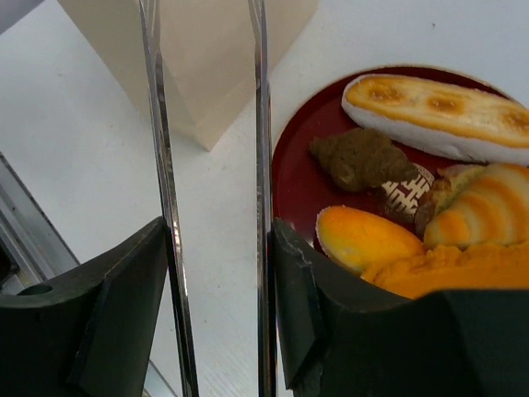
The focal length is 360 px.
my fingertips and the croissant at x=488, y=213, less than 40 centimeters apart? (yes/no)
Yes
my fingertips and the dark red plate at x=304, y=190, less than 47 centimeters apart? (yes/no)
Yes
